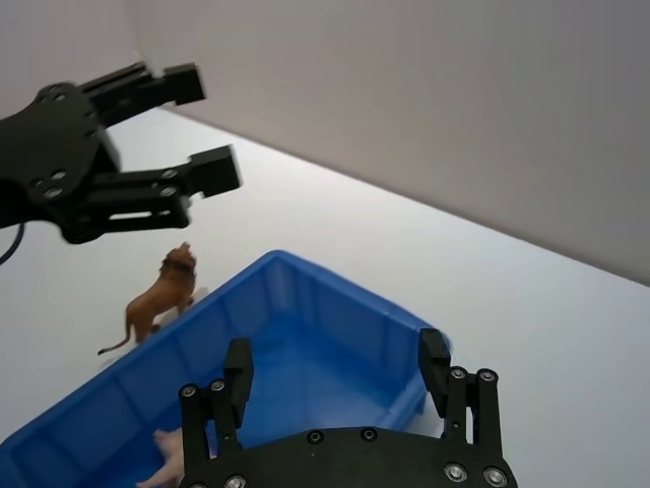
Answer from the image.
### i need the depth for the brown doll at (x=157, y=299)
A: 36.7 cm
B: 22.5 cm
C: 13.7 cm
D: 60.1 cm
A

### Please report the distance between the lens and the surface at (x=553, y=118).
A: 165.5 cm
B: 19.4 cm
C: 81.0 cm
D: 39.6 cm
D

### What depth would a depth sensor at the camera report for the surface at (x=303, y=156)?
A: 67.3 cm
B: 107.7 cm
A

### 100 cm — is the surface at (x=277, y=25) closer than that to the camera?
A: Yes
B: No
A

